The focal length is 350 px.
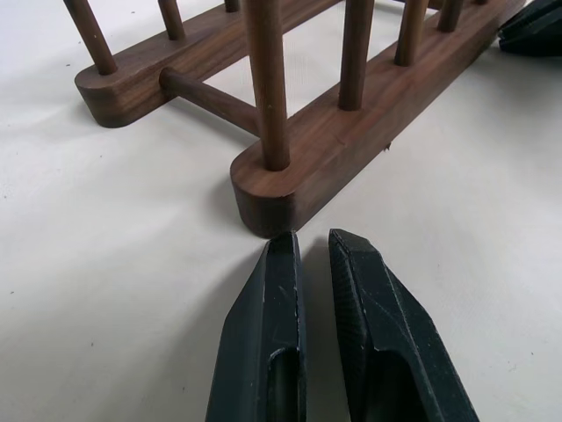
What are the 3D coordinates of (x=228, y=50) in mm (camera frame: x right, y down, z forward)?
(-26, -81, 175)

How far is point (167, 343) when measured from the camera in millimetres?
88

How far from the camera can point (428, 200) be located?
0.374 ft

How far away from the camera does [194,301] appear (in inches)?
3.76

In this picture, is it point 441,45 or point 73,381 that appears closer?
point 73,381

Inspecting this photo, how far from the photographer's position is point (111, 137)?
147 mm

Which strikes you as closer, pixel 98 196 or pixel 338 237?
pixel 338 237

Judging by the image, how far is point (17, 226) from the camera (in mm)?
117

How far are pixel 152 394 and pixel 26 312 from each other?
0.046 m

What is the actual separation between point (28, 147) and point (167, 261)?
94mm

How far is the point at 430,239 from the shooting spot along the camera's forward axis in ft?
0.342

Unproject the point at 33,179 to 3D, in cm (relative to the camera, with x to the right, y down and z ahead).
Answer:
(-9.4, -1.2, 13.2)

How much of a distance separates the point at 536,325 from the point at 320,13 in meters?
0.201

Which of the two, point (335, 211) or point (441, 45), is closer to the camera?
point (335, 211)

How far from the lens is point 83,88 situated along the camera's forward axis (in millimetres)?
141

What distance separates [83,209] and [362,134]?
0.098 metres

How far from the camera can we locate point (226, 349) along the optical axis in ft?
0.209

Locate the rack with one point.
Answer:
[350, 141]
